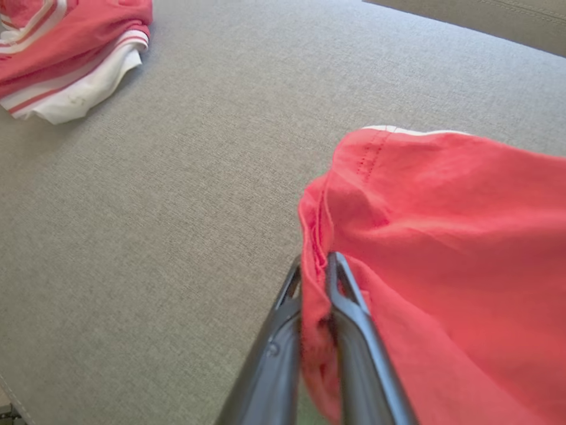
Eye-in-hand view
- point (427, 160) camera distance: 13 cm
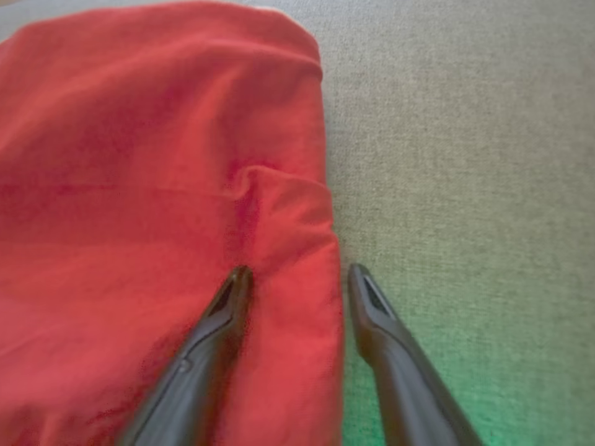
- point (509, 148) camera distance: 12 cm
